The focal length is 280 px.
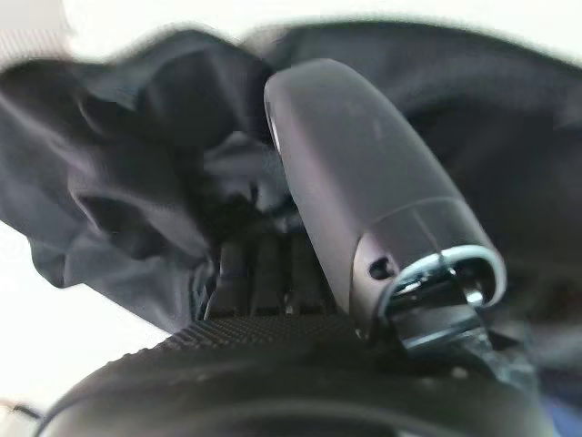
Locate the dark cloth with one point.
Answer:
(117, 183)

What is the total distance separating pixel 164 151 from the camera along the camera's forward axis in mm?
142

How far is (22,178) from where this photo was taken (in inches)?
5.90

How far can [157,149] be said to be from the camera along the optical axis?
0.465 feet

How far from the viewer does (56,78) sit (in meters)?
0.139

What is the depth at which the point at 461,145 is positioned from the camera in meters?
0.132

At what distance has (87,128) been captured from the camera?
13.8 cm
